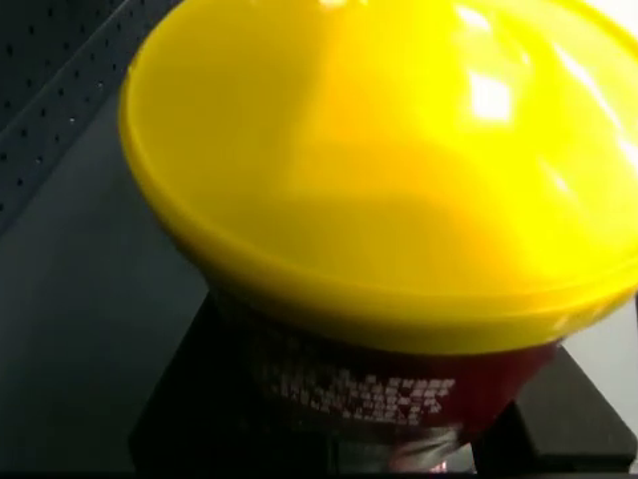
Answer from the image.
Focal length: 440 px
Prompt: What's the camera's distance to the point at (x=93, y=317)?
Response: ~10.8 in

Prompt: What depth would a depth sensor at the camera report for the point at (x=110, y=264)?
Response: ~11.8 in

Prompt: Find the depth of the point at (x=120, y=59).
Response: ~16.8 in

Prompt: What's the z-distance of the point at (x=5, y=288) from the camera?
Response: ~11.2 in

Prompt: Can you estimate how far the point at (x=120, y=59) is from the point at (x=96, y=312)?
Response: ~10.8 in

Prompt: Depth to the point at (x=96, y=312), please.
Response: ~10.8 in

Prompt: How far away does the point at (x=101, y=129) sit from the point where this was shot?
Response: ~15.2 in

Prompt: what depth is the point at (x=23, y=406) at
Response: ~9.5 in

